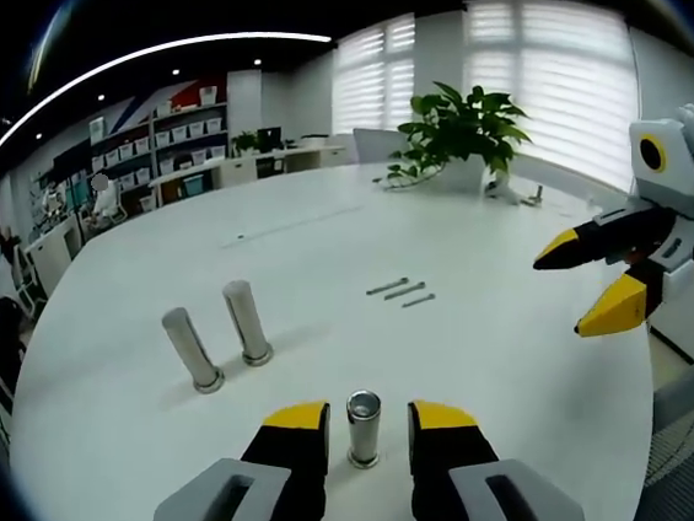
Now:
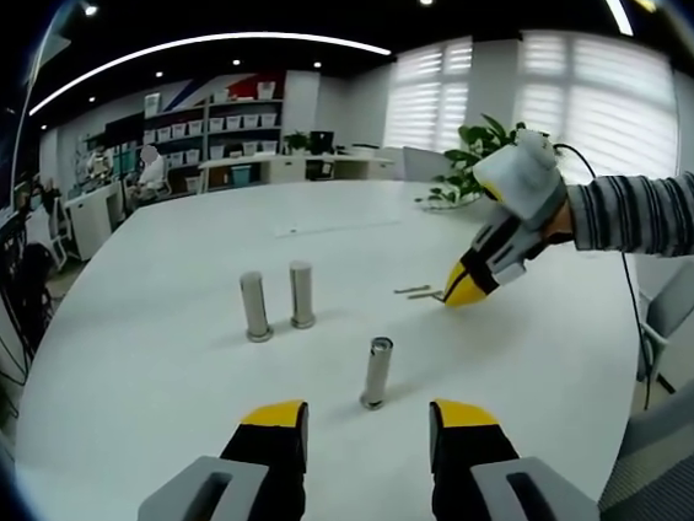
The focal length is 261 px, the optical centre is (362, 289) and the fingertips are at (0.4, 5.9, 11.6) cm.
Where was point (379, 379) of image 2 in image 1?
[367, 440]
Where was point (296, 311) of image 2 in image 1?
[246, 345]
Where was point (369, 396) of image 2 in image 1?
[358, 454]
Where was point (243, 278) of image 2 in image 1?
[167, 320]
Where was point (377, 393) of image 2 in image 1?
[368, 452]
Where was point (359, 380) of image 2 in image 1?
[345, 437]
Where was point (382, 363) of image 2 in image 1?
[369, 428]
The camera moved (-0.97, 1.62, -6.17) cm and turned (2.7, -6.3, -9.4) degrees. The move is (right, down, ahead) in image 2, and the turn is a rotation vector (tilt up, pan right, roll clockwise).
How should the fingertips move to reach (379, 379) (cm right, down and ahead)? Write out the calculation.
Same point in image 1: (367, 440)
Lens distortion: too large to triangulate
Depth by eye ≈ 17.0 cm
Right of the camera ≈ 1.2 cm
Down from the camera ≈ 6.1 cm
Offset = (right, down, depth) − fingertips = (1.2, 6.1, 17.0) − (0.4, 5.9, 11.6) = (0.8, 0.2, 5.4) cm
Would the fingertips close on that exact spot? no
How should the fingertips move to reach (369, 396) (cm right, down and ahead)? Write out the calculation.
Same point in image 1: (358, 454)
Lens distortion: too large to triangulate
Depth by eye ≈ 18.1 cm
Right of the camera ≈ 0.5 cm
Down from the camera ≈ 7.9 cm
Offset = (right, down, depth) − fingertips = (0.5, 7.9, 18.1) − (0.4, 5.9, 11.6) = (0.1, 2.0, 6.5) cm
Would the fingertips close on that exact spot? no
